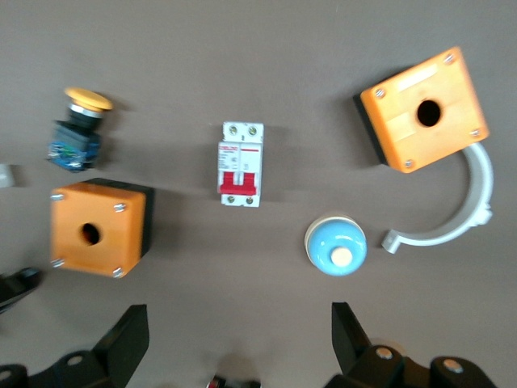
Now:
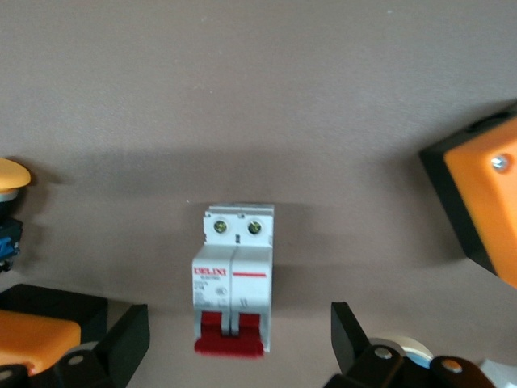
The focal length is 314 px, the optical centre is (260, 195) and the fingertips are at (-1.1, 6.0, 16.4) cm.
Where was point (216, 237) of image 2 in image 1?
[230, 136]
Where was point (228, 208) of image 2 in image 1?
[237, 122]
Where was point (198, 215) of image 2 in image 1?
[217, 131]
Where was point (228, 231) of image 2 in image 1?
[237, 133]
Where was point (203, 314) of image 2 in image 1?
[224, 173]
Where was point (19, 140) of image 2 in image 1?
[102, 81]
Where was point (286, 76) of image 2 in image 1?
[274, 46]
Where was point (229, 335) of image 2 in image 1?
[237, 183]
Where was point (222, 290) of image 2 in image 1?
[234, 159]
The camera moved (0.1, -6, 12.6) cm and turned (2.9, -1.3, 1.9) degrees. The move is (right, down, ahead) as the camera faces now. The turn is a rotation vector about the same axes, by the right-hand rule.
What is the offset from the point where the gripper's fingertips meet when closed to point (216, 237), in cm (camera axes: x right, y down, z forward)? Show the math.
Same point in image 1: (230, 136)
Lens distortion: small
Without the rotation = (230, 136) rotated by (-2.9, 1.3, -1.9) degrees = (236, 153)
Disparity in y = 153 - 237 = -84 px
Pixels from centre = 153 - 195 = -42 px
Depth = (focal length * move down - pixels from centre * move ahead) / disparity = (314 * (-6) - (-42) * 12.6) / (-84) = (-1884 - (-529.2)) / (-84) = -1354.8 / (-84) = 16.1 cm
Right of the camera = (x - centre x) * depth / focal length = (216 - 260) * 16.1 / 314 = -2.3 cm
Down from the camera = (y - centre y) * depth / focal length = (237 - 195) * 16.1 / 314 = 2.2 cm
Offset = (right, down, depth) - fingertips = (-2.3, 2.2, 16.1) - (-1.1, 6.0, 16.4) = (-1.2, -3.8, -0.3) cm
Is that point where the fingertips would close? no
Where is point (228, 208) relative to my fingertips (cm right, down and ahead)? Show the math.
Same point in image 1: (237, 122)
Lens distortion: small
Without the rotation = (237, 122) rotated by (-2.9, 1.3, -1.9) degrees = (242, 139)
Disparity in y = 139 - 208 = -69 px
Pixels from centre = 139 - 195 = -56 px
Depth = (focal length * move down - pixels from centre * move ahead) / disparity = (314 * (-6) - (-56) * 12.6) / (-69) = (-1884 - (-705.6)) / (-69) = -1178.4 / (-69) = 17.1 cm
Right of the camera = (x - centre x) * depth / focal length = (228 - 260) * 17.1 / 314 = -1.7 cm
Down from the camera = (y - centre y) * depth / focal length = (208 - 195) * 17.1 / 314 = 0.7 cm
Offset = (right, down, depth) - fingertips = (-1.7, 0.7, 17.1) - (-1.1, 6.0, 16.4) = (-0.6, -5.3, 0.7) cm
Is that point where the fingertips would close? no
